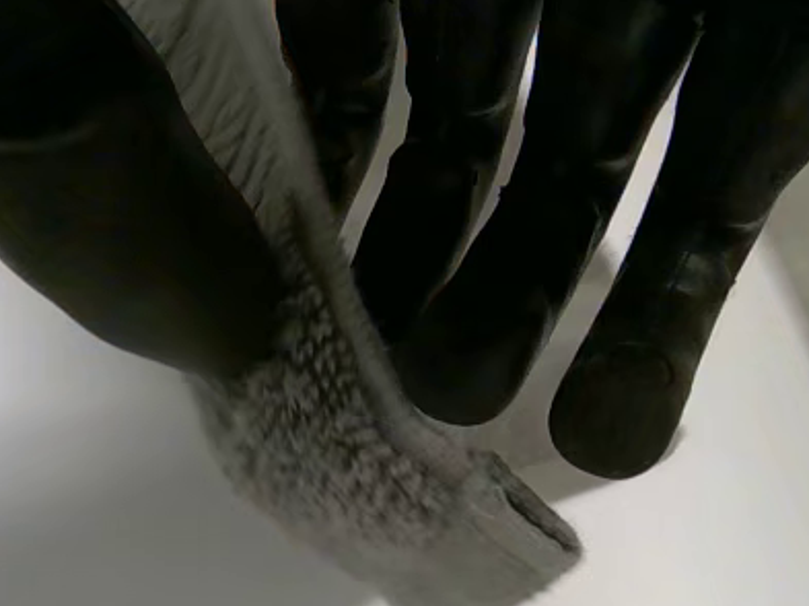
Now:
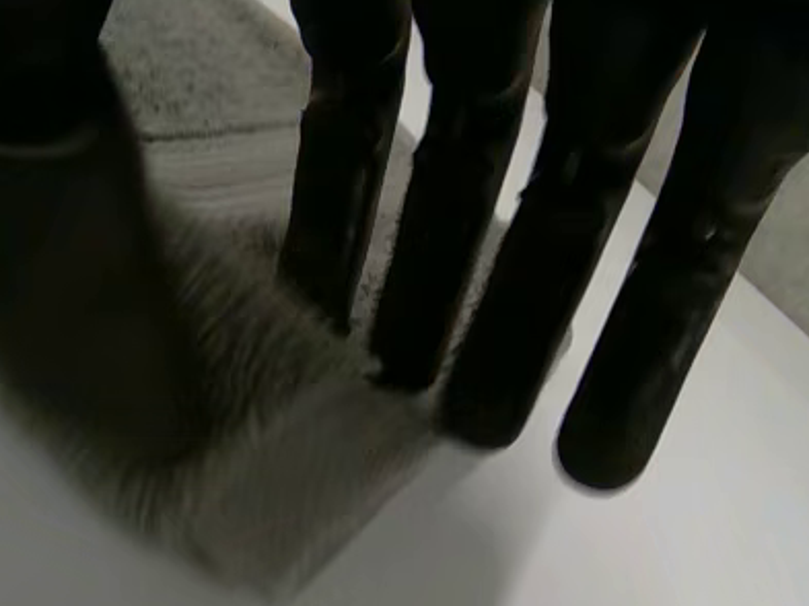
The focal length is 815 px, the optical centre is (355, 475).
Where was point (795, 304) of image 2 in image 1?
out of view
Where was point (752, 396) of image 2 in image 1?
[805, 587]
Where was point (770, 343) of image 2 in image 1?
out of view
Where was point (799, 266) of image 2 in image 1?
out of view
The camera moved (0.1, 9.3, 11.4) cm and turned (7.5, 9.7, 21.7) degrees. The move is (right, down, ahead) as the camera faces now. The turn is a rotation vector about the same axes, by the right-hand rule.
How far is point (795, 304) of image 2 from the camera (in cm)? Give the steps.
In image 1: out of view, so can't triangulate
Depth by eye ≈ 56.6 cm
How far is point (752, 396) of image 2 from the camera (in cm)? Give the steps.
In image 1: (805, 587)
Lens distortion: small
With the camera's turn undone = (805, 587) rotated by (-7.5, -9.7, -21.7) degrees = (674, 542)
Parallax in y = 542 - 396 = 146 px
Pixels from centre = 542 - 475 = 67 px
Depth = (focal length · move down - pixels from centre · move ahead) / parallax = (815 · 9.3 - 67 · 11.4) / 146 = (7579.5 - 763.8) / 146 = 6815.7 / 146 = 46.7 cm
